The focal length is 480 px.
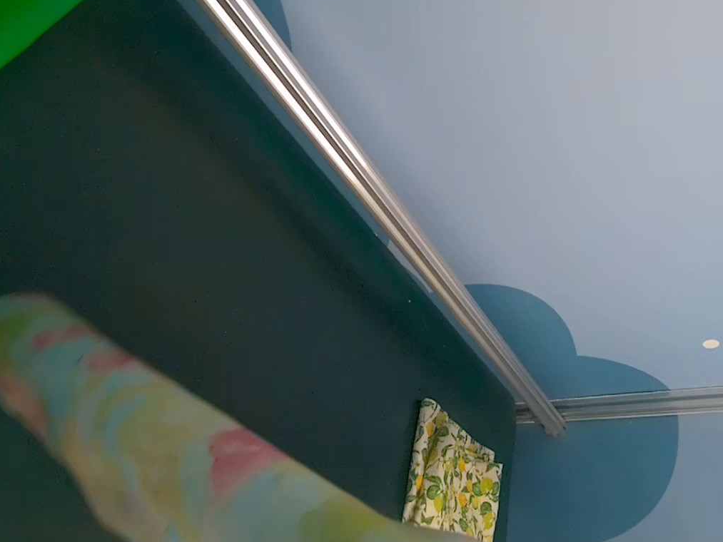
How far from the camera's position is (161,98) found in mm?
495

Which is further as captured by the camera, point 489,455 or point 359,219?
point 489,455

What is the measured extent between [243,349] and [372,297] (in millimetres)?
217

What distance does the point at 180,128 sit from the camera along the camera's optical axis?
0.50 m

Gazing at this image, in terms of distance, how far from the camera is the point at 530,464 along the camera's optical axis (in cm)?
94.1

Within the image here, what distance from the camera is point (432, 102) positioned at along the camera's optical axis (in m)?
0.53

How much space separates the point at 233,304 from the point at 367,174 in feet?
0.69

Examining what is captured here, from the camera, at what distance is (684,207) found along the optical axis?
52.3cm

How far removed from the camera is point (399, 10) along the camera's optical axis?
47.1 centimetres

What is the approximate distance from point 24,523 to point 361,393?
0.35m

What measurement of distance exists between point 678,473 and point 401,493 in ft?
1.73

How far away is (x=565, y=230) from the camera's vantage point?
0.61 meters

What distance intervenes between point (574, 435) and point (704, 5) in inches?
30.56

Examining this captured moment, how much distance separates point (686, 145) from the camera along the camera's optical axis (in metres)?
0.47

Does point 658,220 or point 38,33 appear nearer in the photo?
point 38,33

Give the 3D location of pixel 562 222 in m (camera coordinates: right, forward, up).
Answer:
(0.271, 0.605, 0.059)

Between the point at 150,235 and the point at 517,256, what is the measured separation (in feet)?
1.53

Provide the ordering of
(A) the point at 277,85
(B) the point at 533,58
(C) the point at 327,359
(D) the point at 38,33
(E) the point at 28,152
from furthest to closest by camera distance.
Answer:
(C) the point at 327,359
(A) the point at 277,85
(B) the point at 533,58
(E) the point at 28,152
(D) the point at 38,33

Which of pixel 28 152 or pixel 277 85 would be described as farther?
pixel 277 85

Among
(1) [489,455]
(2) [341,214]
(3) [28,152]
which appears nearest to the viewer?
(3) [28,152]

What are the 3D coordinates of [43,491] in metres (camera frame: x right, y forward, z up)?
(-0.214, 0.369, -0.143)

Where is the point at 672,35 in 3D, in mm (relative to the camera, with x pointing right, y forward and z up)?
(282, 398, 200)

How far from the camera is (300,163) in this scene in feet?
2.02
